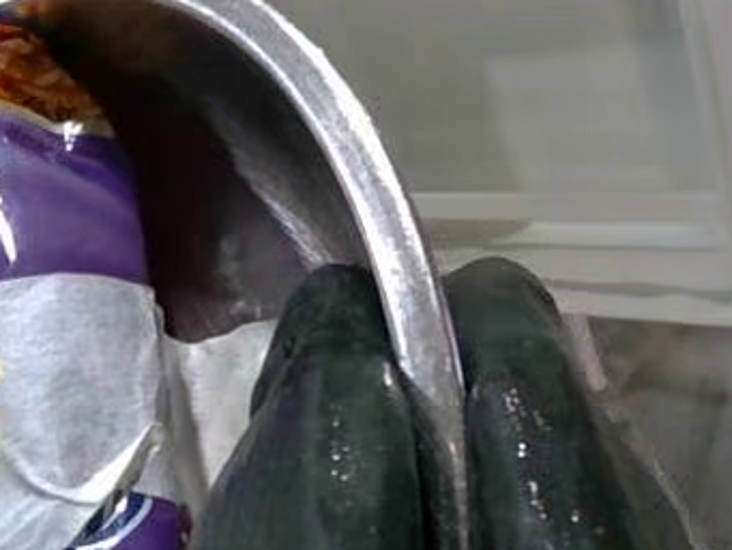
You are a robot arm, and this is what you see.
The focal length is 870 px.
Question: What distance separates the point at <24, 439> from the camera? In centimeters, please. Digits only.
Answer: 9.7

Question: From the viewpoint of this shot, is the point at <110, 11> under 6.5 centimetres away? (yes/no)
Answer: no

Question: What is the direct line distance between the point at <26, 7> and the point at <181, 108>? In centimeters, please. Digits only.
Answer: 2.8

Question: How far off is the point at <181, 56> from whoever took this picture? In centimeters, please. Digits only.
Answer: 12.9

Question: The point at <26, 7> nearer to the lens than the point at <675, 112>? (yes/no)
Answer: yes

Question: Estimate the camera's range to the point at <181, 108>. In centimeters, please. Digits only.
Answer: 13.8

